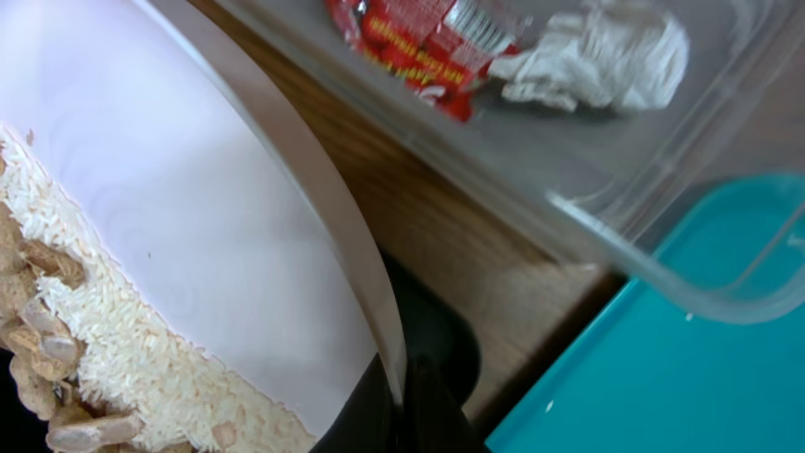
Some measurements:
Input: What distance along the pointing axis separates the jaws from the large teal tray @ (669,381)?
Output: 7.1 centimeters
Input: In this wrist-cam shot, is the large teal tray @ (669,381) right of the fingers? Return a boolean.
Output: True
